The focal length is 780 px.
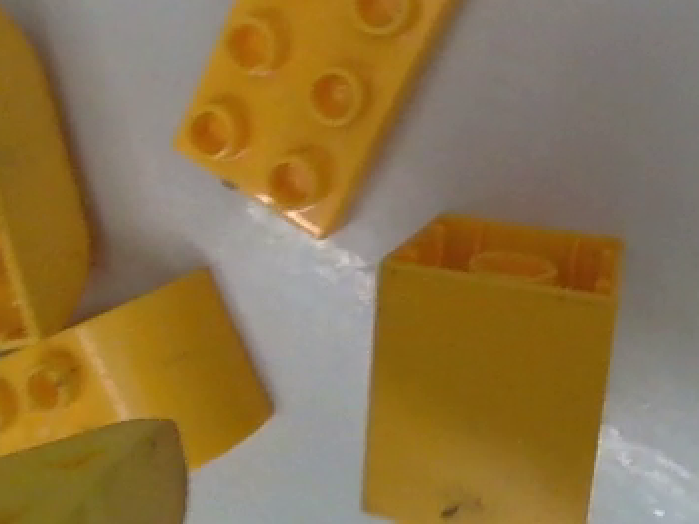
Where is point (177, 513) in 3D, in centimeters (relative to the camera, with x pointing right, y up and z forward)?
(-2.0, -3.0, 10.1)

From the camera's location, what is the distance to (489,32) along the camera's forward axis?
122 mm

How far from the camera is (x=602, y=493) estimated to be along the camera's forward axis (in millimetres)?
135

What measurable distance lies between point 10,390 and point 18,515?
79mm

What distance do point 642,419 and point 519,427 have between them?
38mm

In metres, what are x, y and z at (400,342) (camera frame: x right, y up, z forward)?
(0.007, -0.011, 0.107)

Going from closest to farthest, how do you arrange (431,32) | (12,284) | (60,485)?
(60,485)
(431,32)
(12,284)

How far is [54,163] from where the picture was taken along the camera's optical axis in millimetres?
148

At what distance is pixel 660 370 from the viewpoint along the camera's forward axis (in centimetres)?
12.6

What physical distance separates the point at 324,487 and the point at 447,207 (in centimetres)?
6.1

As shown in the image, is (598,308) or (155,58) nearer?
(598,308)

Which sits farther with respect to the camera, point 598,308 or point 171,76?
point 171,76

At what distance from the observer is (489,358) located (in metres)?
0.102

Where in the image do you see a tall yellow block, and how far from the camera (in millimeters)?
[491, 342], 102 millimeters

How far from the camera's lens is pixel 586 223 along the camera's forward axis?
124 millimetres

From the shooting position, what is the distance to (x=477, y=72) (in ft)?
0.407

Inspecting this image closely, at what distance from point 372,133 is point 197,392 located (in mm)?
57

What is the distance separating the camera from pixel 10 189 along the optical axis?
0.138m
